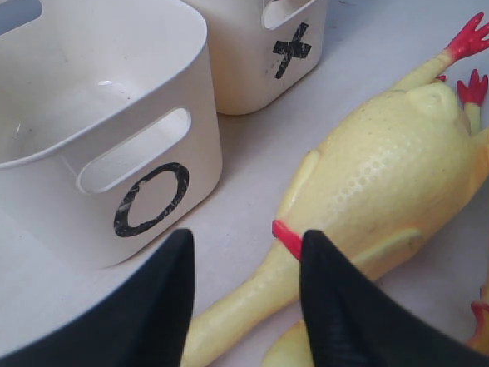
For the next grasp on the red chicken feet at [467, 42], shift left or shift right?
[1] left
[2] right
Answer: 2
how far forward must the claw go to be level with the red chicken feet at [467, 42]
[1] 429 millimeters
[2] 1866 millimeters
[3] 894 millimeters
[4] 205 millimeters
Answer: 4
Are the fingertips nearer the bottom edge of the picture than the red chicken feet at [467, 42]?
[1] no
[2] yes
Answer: 2
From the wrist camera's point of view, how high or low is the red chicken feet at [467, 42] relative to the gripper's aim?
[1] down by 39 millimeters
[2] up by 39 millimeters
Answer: 2
